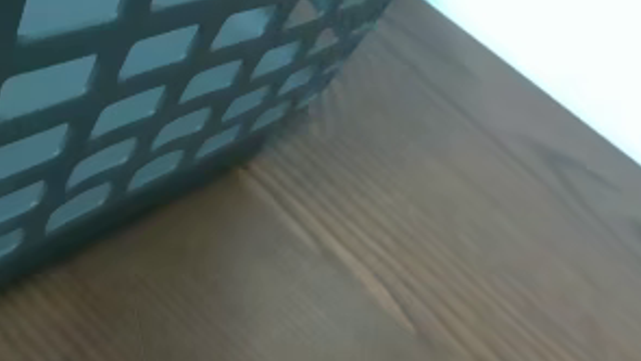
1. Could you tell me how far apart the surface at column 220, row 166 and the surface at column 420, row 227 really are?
about 123 mm
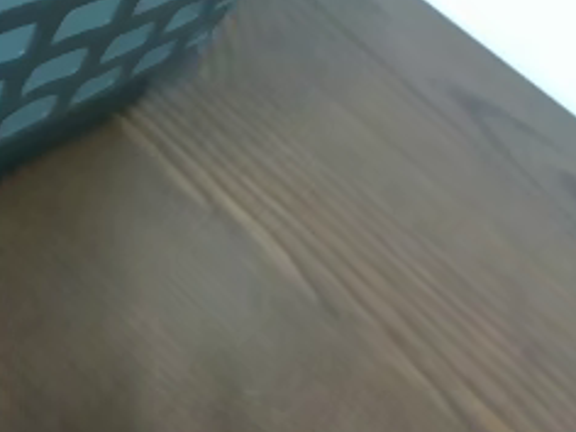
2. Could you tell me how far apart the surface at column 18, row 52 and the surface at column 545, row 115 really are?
about 459 mm
